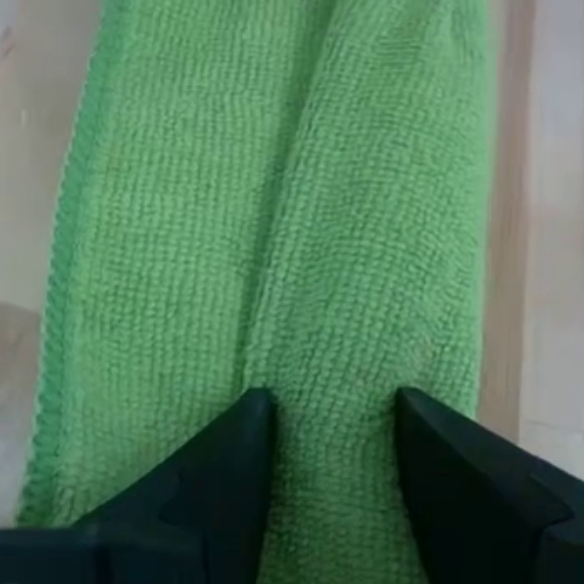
horizontal and vertical gripper correction for the green towel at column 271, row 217	0.4 inches to the left, 1.4 inches up.
